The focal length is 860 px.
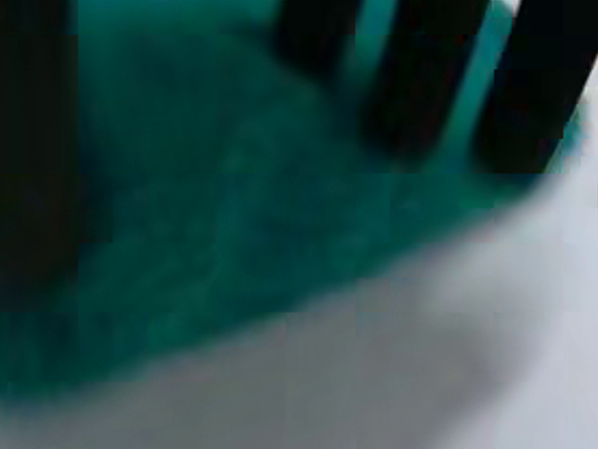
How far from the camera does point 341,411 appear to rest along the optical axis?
0.519 feet

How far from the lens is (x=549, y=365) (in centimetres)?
19.9

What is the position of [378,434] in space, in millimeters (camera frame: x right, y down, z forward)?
(15, 40, 159)

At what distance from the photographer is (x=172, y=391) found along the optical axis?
144 millimetres

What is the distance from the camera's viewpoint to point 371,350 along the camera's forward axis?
6.83 inches

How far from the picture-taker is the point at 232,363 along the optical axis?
15.4 cm

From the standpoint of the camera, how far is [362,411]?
0.161 metres

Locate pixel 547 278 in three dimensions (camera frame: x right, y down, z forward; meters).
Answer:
(0.066, 0.014, 0.224)

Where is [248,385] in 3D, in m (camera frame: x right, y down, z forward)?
(-0.009, 0.029, 0.152)

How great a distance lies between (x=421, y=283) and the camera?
0.197 meters

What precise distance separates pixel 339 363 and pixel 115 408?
0.048 metres

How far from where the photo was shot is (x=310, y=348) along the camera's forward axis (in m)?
0.166

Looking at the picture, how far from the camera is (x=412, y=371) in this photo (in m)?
0.175
